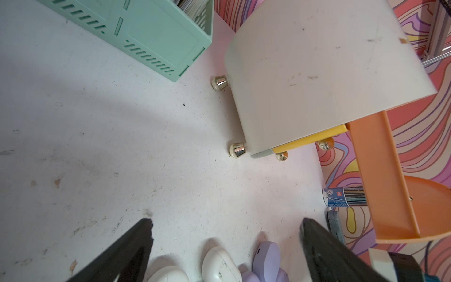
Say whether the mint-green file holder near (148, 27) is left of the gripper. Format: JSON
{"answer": true}
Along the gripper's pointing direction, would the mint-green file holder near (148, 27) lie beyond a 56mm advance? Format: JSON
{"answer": true}
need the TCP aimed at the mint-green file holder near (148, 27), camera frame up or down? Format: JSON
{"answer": "up"}
